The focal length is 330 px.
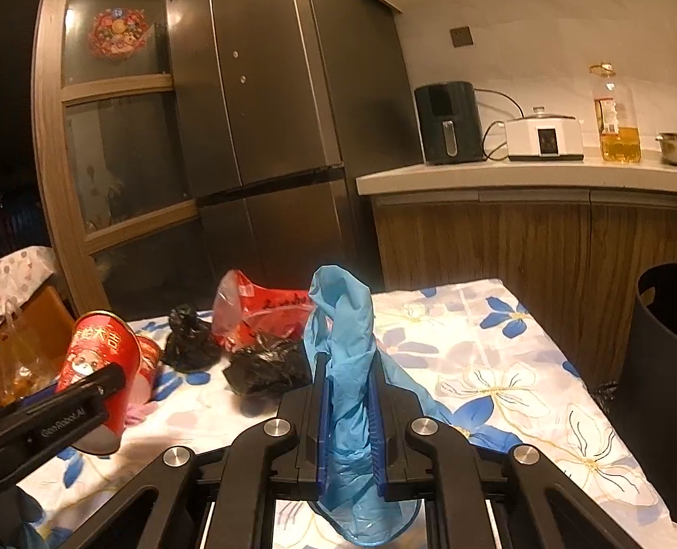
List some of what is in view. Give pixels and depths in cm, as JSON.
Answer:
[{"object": "blue glove", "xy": [348, 357], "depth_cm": 11.4}]

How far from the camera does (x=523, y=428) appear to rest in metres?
0.208

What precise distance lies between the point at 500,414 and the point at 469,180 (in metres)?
0.662

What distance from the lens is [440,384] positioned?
28.4 centimetres

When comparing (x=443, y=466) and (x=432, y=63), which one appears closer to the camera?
(x=443, y=466)

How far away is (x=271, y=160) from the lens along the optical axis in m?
0.936

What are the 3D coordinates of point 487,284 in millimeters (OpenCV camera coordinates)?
(235, 14, 485)

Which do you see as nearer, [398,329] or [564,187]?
[398,329]

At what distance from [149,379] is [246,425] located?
0.461 feet

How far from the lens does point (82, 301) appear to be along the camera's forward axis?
0.929 metres

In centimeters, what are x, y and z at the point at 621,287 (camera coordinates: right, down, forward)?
(71.2, 2.7, 61.0)

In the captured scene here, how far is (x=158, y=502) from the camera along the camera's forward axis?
0.048m

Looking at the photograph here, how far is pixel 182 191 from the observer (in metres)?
1.314

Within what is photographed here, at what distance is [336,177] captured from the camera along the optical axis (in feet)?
2.861

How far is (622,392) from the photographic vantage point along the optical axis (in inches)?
8.61

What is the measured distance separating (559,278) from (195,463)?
879 mm

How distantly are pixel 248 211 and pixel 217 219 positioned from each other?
0.213 m

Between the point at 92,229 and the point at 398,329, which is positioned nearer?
the point at 398,329
